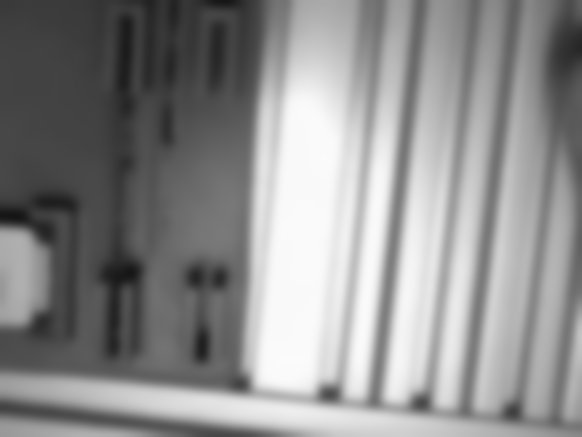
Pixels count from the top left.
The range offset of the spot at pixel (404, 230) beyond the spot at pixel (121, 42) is 0.046 m.
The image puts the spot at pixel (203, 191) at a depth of 0.333 m.
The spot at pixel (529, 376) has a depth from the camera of 0.360 m.
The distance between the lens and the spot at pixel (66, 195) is 0.332 m.
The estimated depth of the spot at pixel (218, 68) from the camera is 0.313 m.
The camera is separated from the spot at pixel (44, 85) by 0.322 m.
